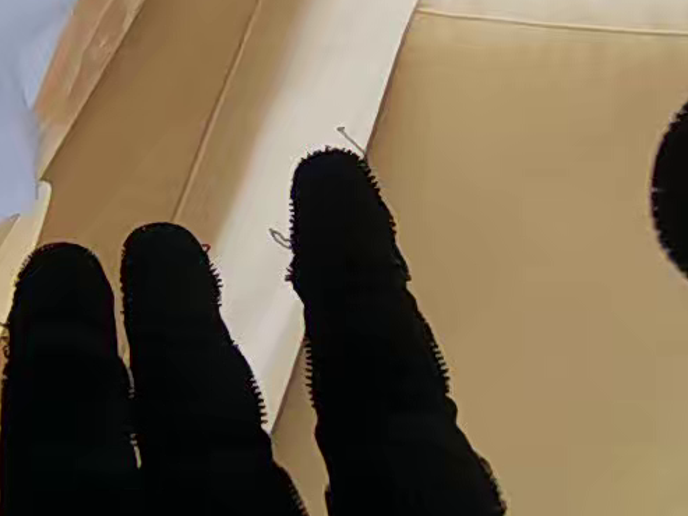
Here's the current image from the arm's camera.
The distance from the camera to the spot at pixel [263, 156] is 38.6 centimeters.
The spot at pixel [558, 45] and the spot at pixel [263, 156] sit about 16.8 centimeters from each other.
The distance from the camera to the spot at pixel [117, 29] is 38.5 centimeters.
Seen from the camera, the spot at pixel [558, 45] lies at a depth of 41.8 centimeters.
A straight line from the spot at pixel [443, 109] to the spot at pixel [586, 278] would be 10.8 centimeters long.
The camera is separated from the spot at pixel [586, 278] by 38.8 centimeters.
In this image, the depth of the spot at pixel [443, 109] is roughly 40.5 centimeters.
